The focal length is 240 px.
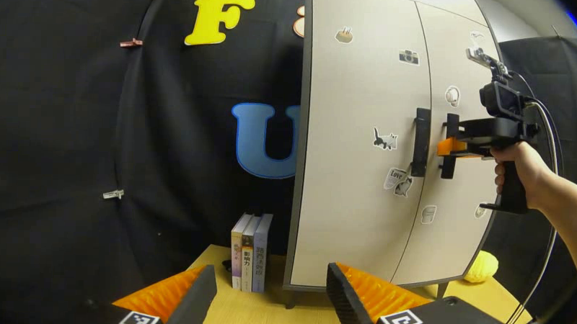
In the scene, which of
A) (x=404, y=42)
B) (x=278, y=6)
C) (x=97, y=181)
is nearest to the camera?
(x=404, y=42)

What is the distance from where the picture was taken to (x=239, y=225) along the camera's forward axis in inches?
24.24

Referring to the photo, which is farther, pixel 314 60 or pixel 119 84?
pixel 119 84

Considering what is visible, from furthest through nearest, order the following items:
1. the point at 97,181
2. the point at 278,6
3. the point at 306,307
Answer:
the point at 278,6
the point at 97,181
the point at 306,307

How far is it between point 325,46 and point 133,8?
948mm

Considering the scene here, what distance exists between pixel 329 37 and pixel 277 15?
0.562m

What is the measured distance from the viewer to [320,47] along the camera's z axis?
0.412 meters

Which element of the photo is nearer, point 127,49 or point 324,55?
point 324,55

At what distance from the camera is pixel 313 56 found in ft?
1.364

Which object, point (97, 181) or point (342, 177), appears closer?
point (342, 177)

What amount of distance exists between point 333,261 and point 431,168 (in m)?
0.316

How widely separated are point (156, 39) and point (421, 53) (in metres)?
0.980

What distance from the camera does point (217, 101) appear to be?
827 mm

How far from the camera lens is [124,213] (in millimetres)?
786

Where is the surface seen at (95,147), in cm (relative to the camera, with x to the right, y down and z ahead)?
(-71.3, -5.9, 63.6)

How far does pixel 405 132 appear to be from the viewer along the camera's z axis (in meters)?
0.419

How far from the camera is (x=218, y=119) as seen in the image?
0.838 meters

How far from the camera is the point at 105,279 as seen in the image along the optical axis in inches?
24.33

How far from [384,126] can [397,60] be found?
0.549 feet

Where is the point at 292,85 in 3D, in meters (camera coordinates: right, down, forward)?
(0.018, -0.328, 0.824)

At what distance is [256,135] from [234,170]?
0.177 m

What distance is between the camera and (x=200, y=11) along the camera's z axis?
750 millimetres

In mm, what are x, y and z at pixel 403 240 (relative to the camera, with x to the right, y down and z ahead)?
(263, 199, 449)
